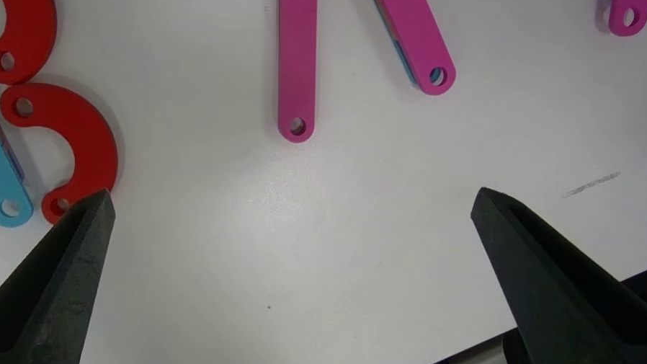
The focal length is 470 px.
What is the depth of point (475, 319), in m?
0.292
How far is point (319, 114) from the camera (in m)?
0.245
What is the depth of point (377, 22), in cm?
23.6
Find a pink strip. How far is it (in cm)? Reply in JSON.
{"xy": [291, 103], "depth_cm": 23.5}
